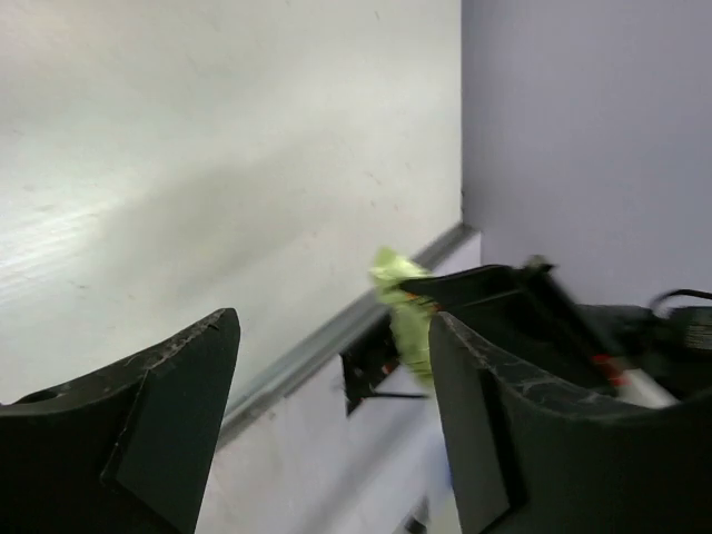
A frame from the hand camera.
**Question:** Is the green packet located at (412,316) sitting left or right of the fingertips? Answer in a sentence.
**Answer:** From the hand's current position, the green packet located at (412,316) is to the right.

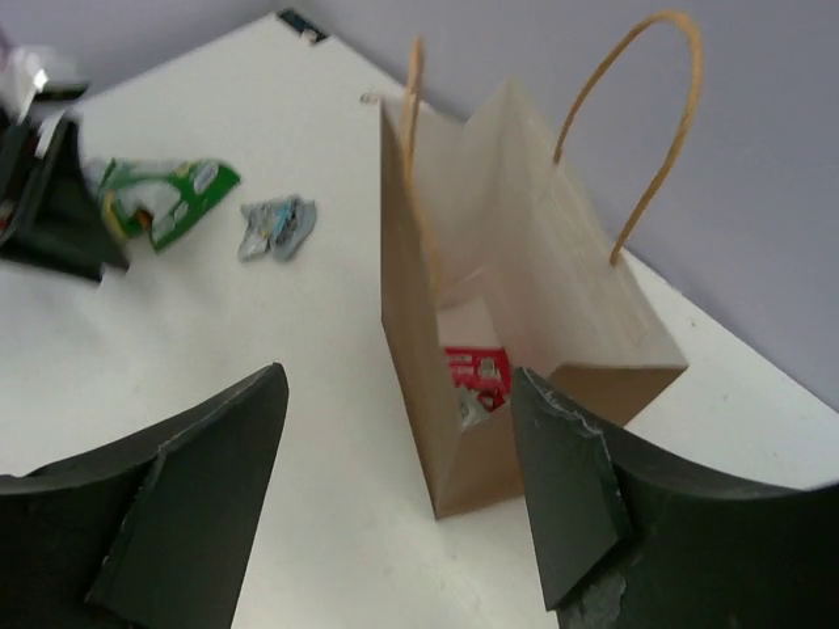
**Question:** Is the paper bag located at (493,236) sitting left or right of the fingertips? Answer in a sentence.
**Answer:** From the hand's current position, the paper bag located at (493,236) is to the right.

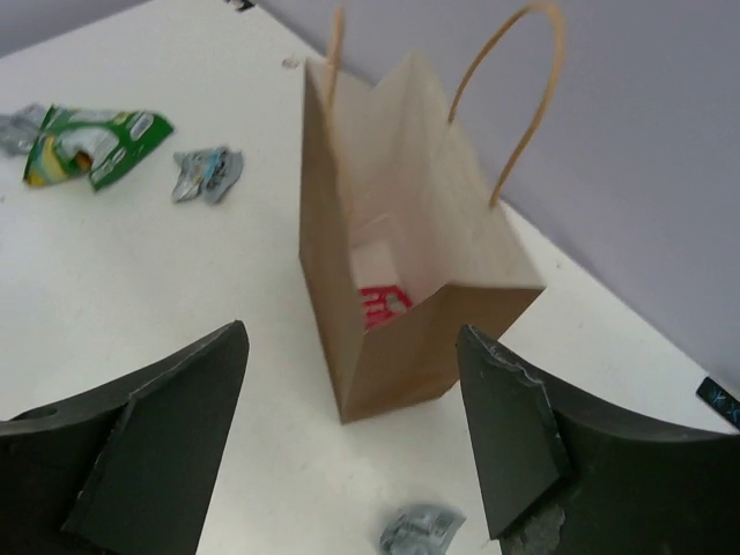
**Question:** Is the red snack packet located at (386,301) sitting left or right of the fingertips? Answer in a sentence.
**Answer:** From the hand's current position, the red snack packet located at (386,301) is to the right.

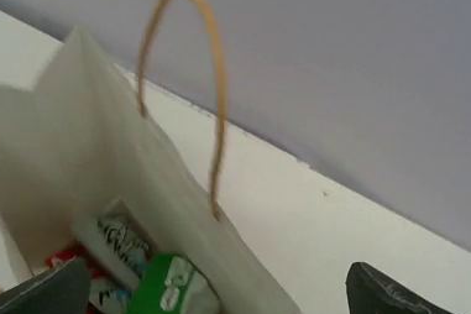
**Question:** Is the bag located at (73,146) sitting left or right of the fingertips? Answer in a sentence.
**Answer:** From the hand's current position, the bag located at (73,146) is to the left.

